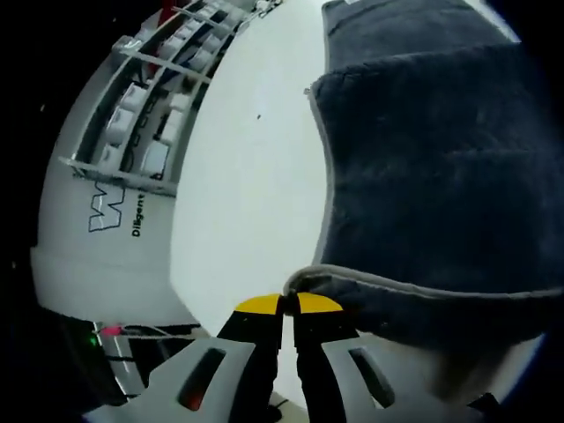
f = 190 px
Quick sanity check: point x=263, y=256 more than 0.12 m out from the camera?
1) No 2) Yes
2
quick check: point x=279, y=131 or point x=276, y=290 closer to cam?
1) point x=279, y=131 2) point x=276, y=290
2
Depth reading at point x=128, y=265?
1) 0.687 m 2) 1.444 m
2
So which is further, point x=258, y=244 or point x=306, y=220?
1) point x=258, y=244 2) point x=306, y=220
1
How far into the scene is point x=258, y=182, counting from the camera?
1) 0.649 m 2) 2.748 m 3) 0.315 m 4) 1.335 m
3
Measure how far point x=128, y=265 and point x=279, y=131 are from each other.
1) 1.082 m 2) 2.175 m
2
